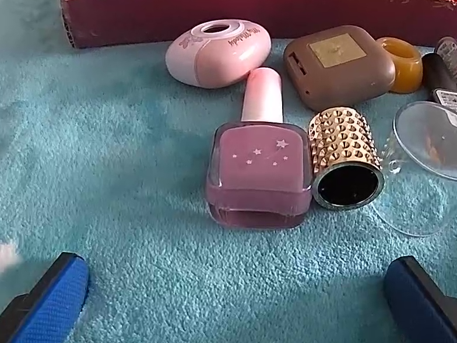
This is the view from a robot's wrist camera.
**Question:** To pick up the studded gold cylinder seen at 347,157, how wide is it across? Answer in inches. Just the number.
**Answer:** 1

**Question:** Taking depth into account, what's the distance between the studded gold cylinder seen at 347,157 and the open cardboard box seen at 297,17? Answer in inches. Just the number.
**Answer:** 4

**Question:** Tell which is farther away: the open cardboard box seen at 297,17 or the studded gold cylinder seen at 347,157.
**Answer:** open cardboard box

